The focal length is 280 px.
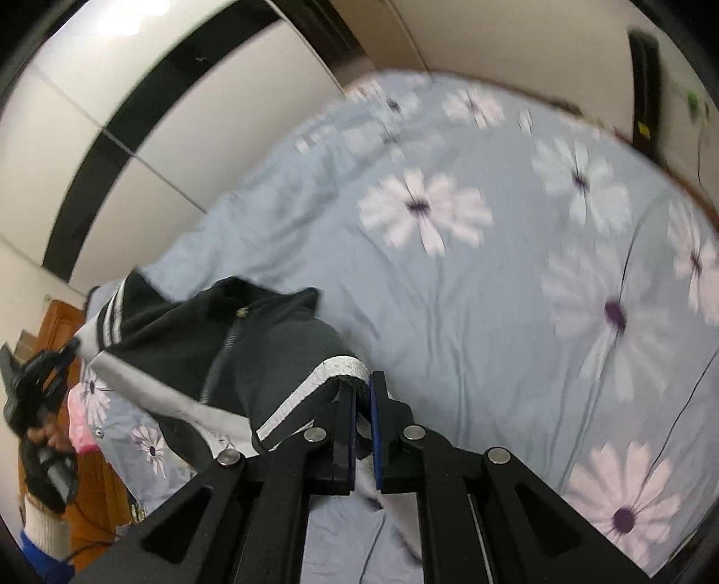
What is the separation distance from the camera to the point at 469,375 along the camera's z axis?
33.4 centimetres

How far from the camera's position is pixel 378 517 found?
29.4 cm

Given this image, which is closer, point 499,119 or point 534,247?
point 534,247

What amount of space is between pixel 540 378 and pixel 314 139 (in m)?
0.82

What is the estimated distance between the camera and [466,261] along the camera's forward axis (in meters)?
0.39

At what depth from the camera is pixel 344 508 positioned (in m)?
0.32

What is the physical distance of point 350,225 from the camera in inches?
19.78

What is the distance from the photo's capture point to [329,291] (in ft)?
1.55

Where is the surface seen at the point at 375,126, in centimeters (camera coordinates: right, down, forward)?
(4.2, -48.4, 61.9)

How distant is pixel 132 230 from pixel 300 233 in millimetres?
1401

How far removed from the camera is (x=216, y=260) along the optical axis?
1.993 ft

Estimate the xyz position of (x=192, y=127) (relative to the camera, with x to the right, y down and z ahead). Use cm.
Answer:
(-88.6, -95.3, 102.1)

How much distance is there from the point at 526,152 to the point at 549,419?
1.517ft

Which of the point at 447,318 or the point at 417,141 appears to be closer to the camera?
the point at 447,318

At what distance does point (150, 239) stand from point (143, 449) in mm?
1258

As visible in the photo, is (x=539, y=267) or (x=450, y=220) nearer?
(x=539, y=267)

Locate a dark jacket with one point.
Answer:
[188,341]

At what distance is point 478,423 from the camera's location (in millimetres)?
305

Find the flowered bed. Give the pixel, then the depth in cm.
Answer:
[472,314], 35.8 cm
